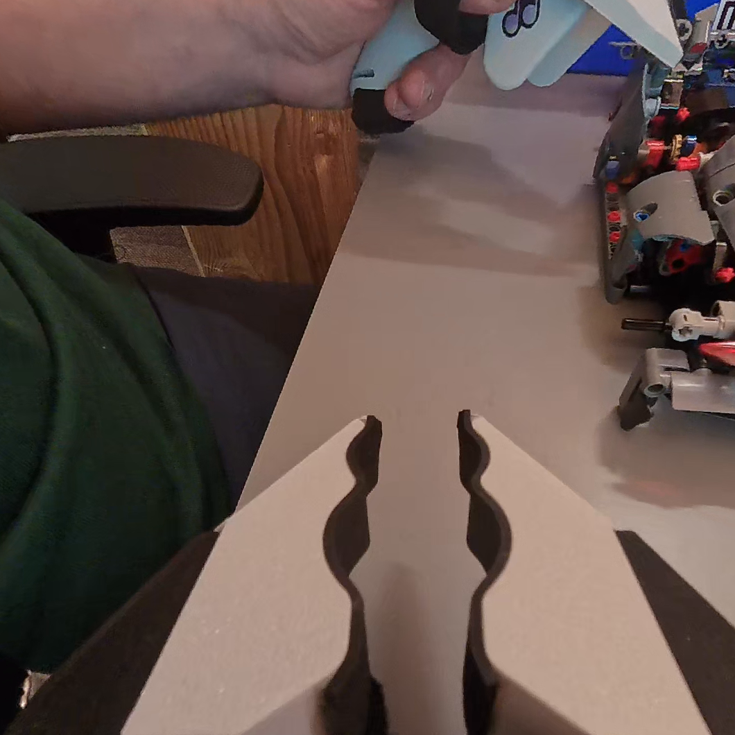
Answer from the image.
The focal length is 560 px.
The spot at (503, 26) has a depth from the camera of 25.6 cm.
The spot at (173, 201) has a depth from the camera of 44.2 cm.
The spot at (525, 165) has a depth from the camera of 33.0 cm.
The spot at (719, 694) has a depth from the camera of 5.8 cm.
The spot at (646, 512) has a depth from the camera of 17.9 cm.
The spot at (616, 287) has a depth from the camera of 24.5 cm.
